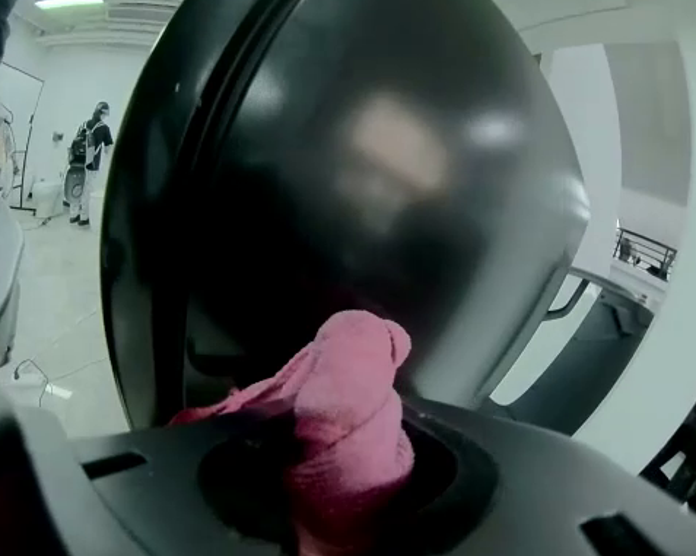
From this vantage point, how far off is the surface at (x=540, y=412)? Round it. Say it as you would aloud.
seventy-three centimetres

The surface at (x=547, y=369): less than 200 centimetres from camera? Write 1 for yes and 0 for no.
1

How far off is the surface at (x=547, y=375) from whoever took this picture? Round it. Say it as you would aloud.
seventy-six centimetres

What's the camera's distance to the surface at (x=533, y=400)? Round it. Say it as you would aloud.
seventy-eight centimetres

